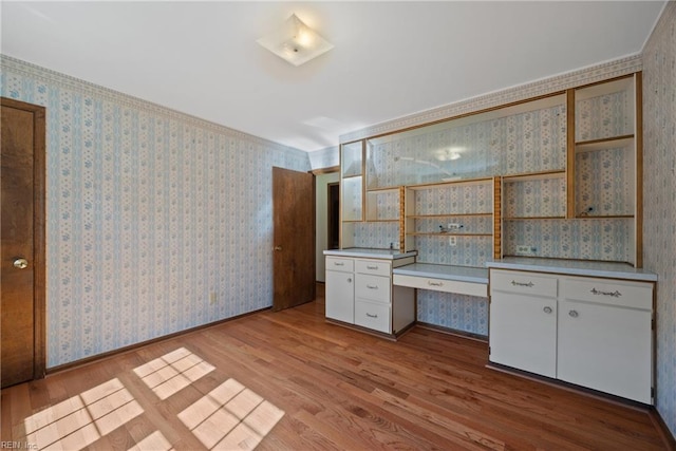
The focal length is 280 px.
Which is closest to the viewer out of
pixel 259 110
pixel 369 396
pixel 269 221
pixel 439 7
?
pixel 439 7

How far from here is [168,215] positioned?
116 inches

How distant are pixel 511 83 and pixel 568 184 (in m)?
1.01

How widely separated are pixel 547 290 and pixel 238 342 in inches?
110

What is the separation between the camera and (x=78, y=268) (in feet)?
7.72

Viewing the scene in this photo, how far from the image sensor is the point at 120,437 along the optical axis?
5.22 ft

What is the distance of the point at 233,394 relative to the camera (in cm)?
199

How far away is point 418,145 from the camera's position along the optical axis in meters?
3.35

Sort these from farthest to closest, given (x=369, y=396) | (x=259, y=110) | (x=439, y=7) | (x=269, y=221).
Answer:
(x=269, y=221) → (x=259, y=110) → (x=369, y=396) → (x=439, y=7)

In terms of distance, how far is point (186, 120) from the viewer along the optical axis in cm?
308

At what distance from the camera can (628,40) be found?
1919 millimetres

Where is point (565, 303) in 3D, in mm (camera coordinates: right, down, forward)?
(1632, 560, 2002)

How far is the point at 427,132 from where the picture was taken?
325 cm

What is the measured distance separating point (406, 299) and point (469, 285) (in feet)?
2.74

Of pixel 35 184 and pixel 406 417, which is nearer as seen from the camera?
pixel 406 417

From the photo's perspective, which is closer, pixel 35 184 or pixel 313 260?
pixel 35 184

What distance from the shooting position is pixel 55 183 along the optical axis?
2238 mm

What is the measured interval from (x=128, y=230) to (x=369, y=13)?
2.72 m

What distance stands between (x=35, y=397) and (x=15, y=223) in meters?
1.26

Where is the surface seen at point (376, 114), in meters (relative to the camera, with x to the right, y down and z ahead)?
(0.44, -1.26, 3.17)

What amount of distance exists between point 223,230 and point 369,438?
2.71m

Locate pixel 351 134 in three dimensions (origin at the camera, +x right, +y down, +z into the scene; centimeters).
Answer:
(18, -122, 375)

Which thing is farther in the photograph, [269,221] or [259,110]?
[269,221]
